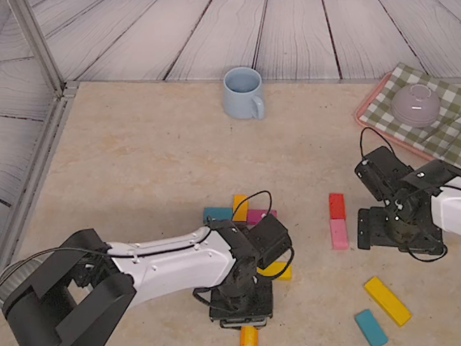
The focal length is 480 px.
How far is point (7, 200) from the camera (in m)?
1.05
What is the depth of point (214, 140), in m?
1.13
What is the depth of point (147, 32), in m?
1.15
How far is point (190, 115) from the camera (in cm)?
117.8
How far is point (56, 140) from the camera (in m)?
1.14
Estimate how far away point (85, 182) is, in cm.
105.6
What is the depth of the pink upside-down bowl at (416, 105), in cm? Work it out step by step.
Edge pixels: (392, 105), (441, 105)
Real span: about 11.3 cm
Span in the image = 441 - 392 = 49 px
Distance from the camera = focal length * real span / span in the image = 480 * 11.3 / 49 = 110.7 cm
